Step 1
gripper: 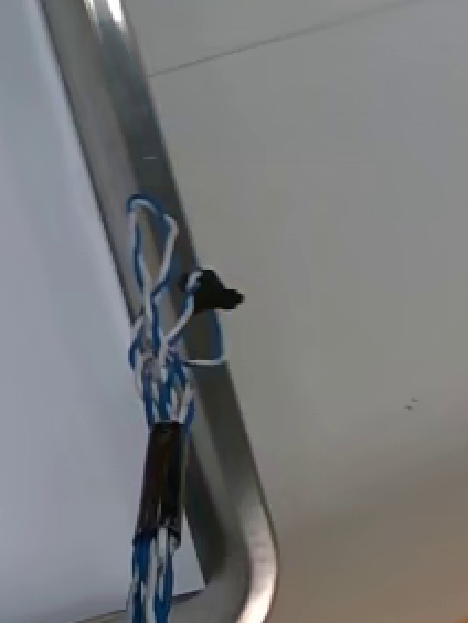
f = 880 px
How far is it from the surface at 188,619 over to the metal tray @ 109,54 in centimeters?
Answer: It comes to 18.9 cm.
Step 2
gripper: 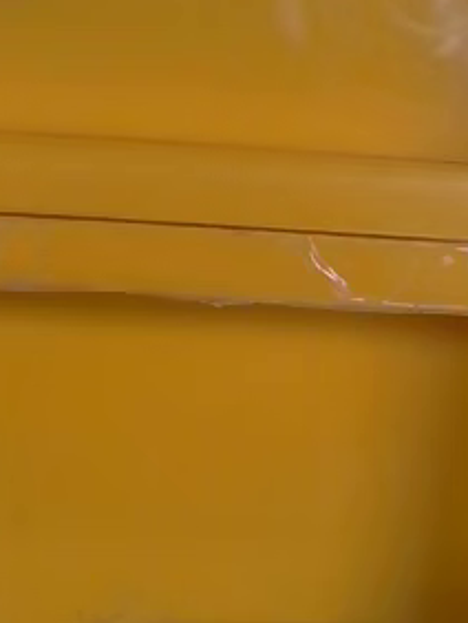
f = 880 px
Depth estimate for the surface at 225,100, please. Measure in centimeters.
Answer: The surface at 225,100 sits about 24.9 cm away.
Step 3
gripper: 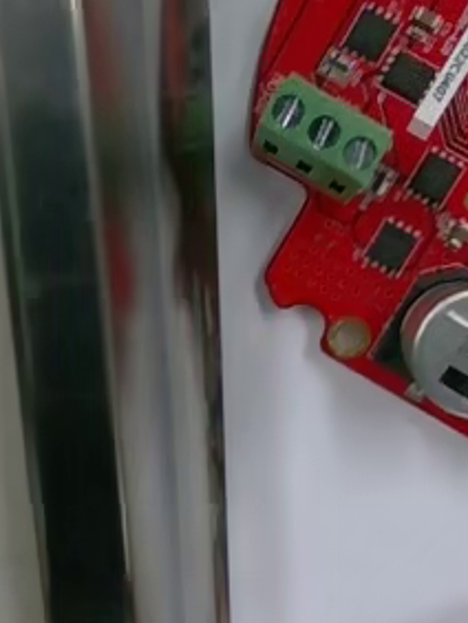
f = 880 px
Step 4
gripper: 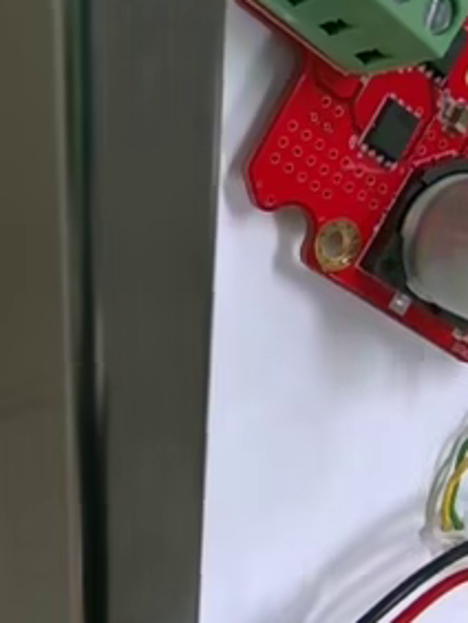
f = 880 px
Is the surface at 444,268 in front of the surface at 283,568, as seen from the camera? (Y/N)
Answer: Y.
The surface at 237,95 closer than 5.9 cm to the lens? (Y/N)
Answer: N.
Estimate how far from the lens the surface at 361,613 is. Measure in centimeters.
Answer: It's roughly 16.4 cm from the lens.
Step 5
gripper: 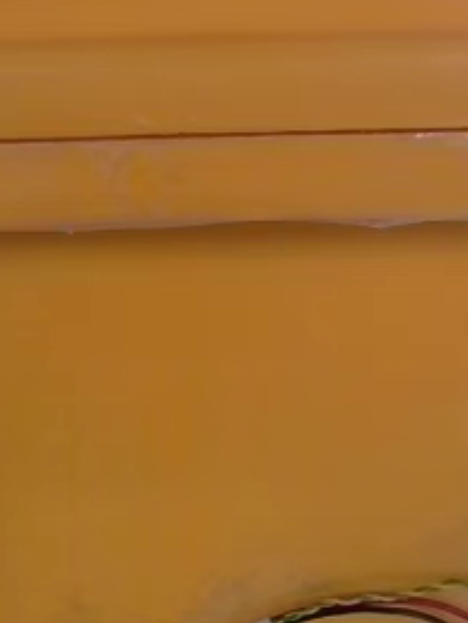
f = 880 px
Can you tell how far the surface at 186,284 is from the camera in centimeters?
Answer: Roughly 22.7 cm.
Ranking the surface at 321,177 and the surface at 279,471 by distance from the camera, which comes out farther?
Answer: I'd go with the surface at 279,471.
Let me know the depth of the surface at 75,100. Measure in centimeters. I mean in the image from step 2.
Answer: 24.3 cm.
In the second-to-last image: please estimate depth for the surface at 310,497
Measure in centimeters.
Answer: Approximately 14.6 cm.
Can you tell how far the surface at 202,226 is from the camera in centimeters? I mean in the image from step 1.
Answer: 30.9 cm, roughly.
